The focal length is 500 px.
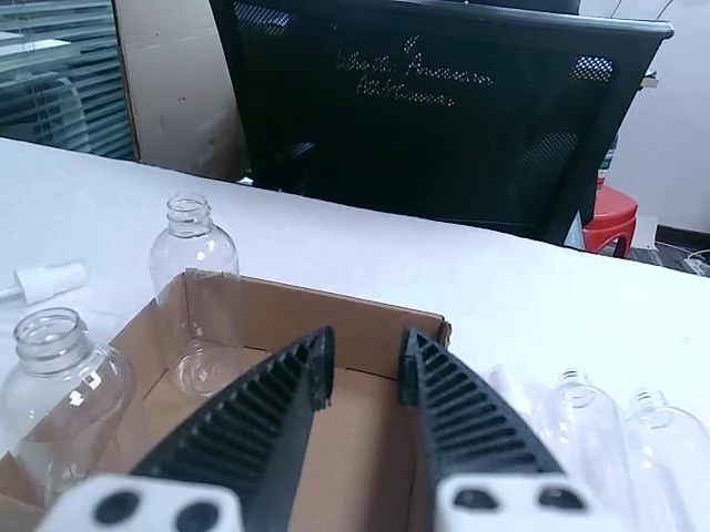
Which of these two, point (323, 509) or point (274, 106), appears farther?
point (274, 106)

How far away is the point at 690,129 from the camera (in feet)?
6.586

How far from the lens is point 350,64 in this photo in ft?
2.010

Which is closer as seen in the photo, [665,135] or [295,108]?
[295,108]

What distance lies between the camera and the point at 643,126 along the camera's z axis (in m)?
2.057

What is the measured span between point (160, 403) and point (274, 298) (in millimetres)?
90

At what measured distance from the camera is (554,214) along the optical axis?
0.705 meters

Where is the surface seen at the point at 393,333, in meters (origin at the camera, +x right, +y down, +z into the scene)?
(0.018, 0.043, 0.323)

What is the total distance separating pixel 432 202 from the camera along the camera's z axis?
0.719m

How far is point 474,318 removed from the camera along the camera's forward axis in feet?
1.352

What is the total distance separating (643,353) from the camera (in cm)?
39.6

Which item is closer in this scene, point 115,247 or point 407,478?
point 407,478

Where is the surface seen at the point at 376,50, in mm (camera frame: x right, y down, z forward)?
(13, -258, 597)

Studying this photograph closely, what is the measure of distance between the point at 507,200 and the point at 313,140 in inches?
11.22

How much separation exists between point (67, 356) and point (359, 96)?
1.766 feet

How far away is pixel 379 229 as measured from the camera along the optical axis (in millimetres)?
532

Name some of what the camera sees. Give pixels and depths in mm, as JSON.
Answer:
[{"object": "box", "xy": [366, 323], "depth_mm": 320}, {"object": "black office chair", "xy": [443, 112], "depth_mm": 637}]

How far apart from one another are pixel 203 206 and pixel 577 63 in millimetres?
502
